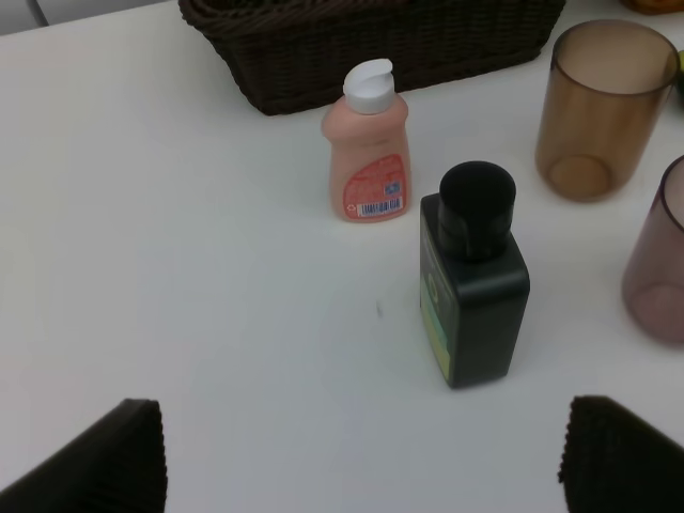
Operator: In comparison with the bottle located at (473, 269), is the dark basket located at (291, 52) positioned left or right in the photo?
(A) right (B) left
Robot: B
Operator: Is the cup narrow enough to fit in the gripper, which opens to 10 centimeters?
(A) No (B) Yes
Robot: B
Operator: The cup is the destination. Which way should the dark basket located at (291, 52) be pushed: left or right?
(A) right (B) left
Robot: A
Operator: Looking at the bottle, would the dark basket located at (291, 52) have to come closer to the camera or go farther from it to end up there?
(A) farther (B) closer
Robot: B
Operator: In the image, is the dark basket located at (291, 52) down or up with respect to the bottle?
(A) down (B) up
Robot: B
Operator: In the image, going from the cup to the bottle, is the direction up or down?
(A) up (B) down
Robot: B
